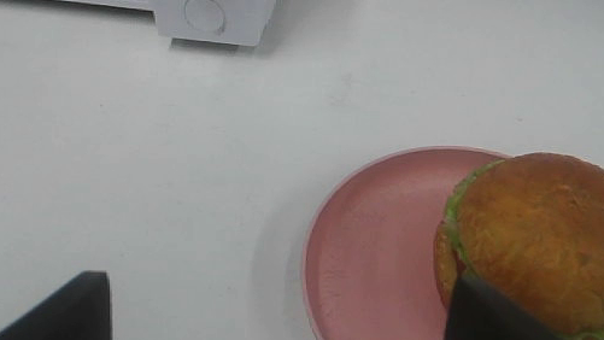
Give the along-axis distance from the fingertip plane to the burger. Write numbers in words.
Fifteen centimetres
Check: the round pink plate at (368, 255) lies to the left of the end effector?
No
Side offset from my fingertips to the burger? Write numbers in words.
Right: thirteen centimetres
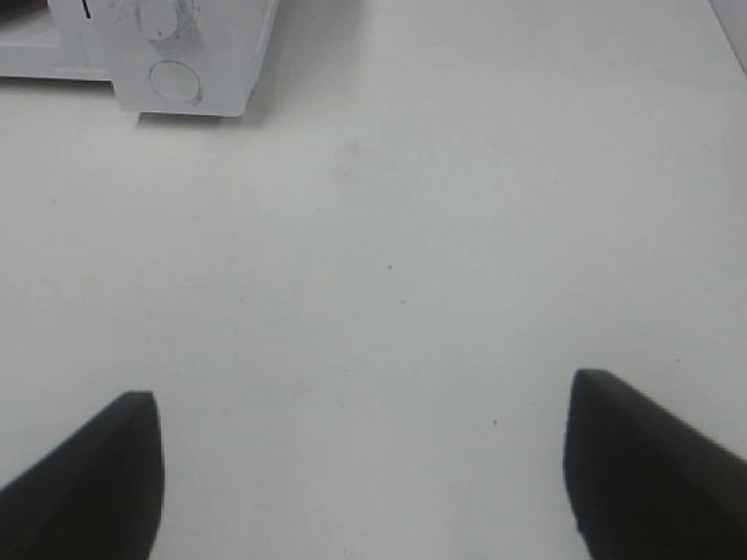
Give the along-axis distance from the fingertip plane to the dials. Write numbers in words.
Thirty-six centimetres
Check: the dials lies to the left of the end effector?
Yes
